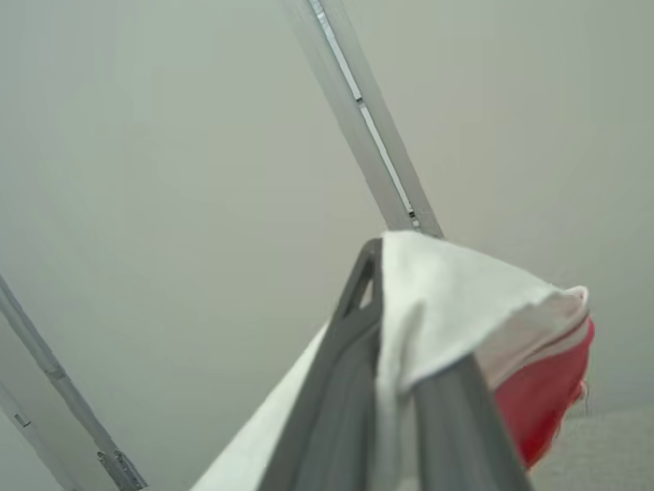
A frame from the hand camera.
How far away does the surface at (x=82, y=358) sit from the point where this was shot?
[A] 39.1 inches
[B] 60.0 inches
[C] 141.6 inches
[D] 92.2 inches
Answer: [A]
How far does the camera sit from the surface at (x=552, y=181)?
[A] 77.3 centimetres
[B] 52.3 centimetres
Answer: [B]
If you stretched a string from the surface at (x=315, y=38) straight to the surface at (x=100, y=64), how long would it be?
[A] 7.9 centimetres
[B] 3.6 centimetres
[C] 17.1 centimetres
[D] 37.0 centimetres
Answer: [D]
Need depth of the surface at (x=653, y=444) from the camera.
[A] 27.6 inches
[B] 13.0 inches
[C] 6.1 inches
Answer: [B]
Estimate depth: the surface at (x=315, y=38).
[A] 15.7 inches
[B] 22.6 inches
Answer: [B]
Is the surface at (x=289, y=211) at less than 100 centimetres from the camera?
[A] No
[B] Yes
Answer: [B]
